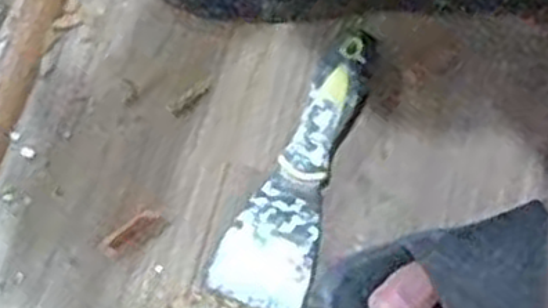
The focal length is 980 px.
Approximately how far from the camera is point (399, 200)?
635 millimetres

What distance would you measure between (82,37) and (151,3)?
5.3cm

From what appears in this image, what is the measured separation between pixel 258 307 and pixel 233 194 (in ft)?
0.24

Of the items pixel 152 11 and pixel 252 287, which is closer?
pixel 252 287

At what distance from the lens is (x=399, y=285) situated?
57.6 cm

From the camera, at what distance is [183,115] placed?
0.64 meters

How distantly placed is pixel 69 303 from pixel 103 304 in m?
0.02

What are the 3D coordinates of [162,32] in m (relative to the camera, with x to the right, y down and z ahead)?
(-0.075, -0.082, 0.655)

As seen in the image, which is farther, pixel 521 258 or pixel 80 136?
pixel 80 136

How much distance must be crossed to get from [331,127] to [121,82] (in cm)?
14.2

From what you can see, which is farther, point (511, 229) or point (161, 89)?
point (161, 89)

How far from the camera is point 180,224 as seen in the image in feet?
2.00

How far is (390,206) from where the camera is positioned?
63.4cm

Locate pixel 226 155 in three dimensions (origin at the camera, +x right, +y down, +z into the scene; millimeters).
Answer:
(-30, 1, 628)

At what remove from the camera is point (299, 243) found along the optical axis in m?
0.61

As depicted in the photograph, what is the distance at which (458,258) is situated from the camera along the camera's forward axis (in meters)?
0.57

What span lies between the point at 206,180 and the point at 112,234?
6.8 cm

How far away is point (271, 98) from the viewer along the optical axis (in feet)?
2.11

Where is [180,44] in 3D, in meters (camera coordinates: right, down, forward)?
(-0.062, -0.073, 0.653)

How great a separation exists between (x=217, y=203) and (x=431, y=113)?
0.496 feet

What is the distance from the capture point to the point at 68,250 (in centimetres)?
59.9
